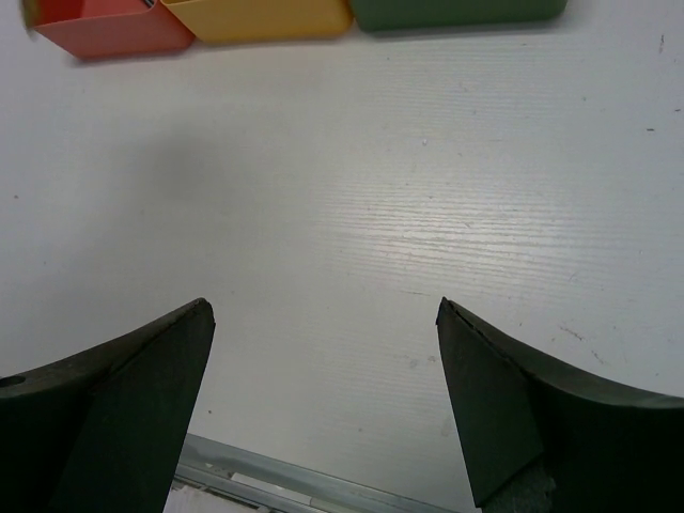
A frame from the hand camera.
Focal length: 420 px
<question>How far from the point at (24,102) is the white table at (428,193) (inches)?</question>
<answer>21.0</answer>
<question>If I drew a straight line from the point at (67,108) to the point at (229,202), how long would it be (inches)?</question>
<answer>10.8</answer>
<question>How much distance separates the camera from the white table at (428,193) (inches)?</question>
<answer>13.7</answer>
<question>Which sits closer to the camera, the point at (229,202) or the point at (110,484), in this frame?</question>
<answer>point at (110,484)</answer>
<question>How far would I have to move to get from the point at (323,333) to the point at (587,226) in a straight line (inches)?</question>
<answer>8.8</answer>
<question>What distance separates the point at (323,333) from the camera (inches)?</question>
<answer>14.1</answer>
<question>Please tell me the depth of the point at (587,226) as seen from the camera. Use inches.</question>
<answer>12.1</answer>
